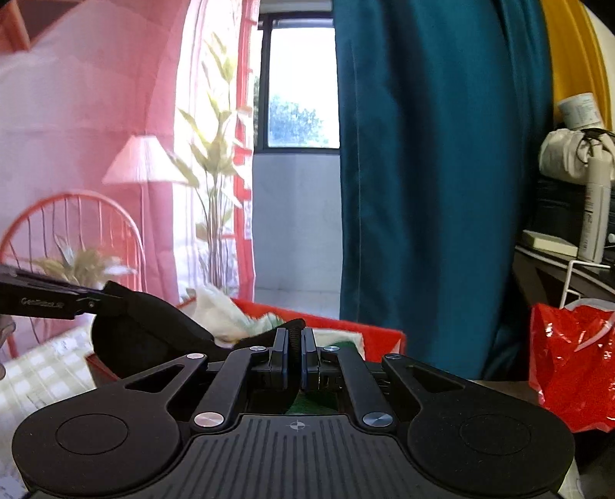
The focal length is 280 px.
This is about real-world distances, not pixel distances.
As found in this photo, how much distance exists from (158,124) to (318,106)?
161.2 centimetres

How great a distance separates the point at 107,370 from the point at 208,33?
999 mm

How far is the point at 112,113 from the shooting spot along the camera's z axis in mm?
509

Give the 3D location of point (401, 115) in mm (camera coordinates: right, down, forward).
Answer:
(161, -230, 365)

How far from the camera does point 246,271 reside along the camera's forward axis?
1.126 m

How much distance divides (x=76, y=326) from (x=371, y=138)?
0.719m

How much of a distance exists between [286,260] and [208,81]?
1.502 metres

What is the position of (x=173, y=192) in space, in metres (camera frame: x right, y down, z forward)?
(-0.341, -0.219, 0.749)

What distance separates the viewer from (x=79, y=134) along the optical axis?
0.451 meters

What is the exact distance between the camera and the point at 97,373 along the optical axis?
9.37 inches

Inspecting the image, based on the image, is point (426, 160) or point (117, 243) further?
point (117, 243)

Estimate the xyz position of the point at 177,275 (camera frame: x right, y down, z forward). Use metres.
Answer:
(-0.351, 0.018, 0.826)

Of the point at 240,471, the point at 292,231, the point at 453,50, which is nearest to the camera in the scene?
the point at 240,471

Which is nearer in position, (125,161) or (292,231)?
(125,161)

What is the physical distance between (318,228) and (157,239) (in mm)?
1434

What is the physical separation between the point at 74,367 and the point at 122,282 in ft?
0.972

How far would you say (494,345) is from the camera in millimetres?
517

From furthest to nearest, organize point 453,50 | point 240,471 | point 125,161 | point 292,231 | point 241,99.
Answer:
point 292,231, point 241,99, point 125,161, point 453,50, point 240,471

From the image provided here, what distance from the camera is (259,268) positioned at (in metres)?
2.191

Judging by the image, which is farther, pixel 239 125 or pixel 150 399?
pixel 239 125

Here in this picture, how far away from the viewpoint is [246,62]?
2.905ft

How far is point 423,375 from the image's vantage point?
78mm

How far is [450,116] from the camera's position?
308 millimetres
